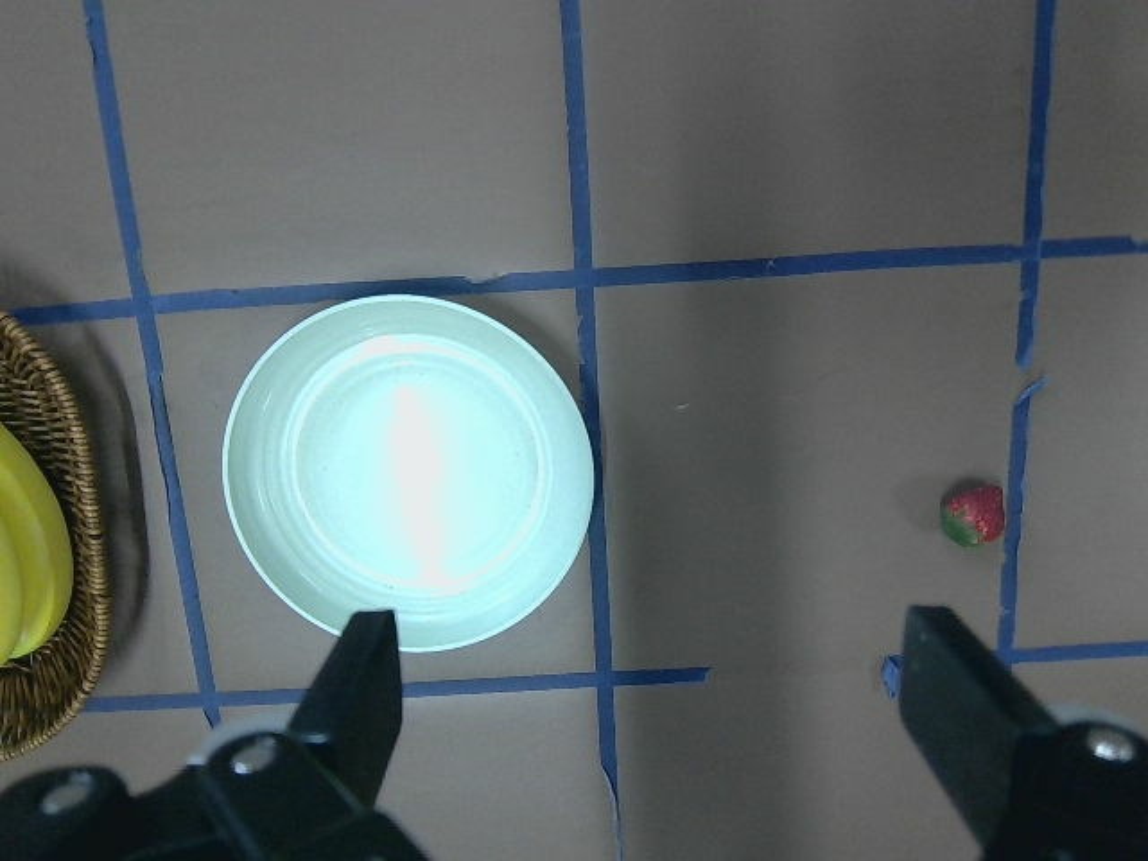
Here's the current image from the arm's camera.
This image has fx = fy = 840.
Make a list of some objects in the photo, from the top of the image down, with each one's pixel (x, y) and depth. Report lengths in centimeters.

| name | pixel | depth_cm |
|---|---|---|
| white plate | [417, 458] | 46.5 |
| red strawberry | [973, 517] | 45.7 |
| yellow banana | [34, 521] | 43.3 |
| yellow banana | [11, 587] | 42.0 |
| brown wicker basket | [42, 691] | 47.9 |

